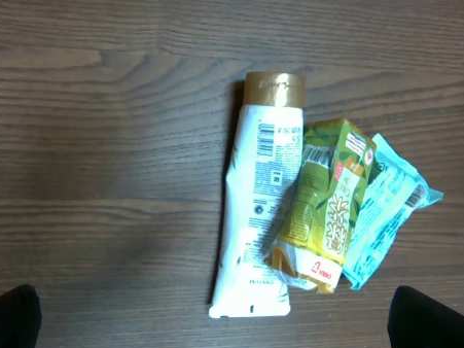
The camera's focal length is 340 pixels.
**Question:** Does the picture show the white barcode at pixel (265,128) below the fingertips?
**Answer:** No.

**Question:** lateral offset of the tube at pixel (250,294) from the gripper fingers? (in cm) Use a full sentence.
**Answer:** The lateral move that lines the hand up with the tube at pixel (250,294) is 4 centimetres to the right.

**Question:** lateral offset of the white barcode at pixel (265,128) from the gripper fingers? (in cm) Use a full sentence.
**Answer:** The lateral move that lines the hand up with the white barcode at pixel (265,128) is 4 centimetres to the right.

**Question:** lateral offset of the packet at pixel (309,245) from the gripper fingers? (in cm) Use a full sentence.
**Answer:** The lateral move that lines the hand up with the packet at pixel (309,245) is 7 centimetres to the right.

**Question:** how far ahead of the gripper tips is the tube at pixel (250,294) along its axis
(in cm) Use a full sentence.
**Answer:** In the gripper's forward direction, the gap from the tips to the tube at pixel (250,294) measures 15 centimetres.

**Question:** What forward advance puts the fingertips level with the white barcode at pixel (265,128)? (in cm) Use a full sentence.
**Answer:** The axial distance from the jaws to the white barcode at pixel (265,128) is 18 centimetres.

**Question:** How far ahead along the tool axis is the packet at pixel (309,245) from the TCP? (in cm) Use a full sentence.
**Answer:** The fingertips would come level with the packet at pixel (309,245) after a forward move of 13 centimetres.

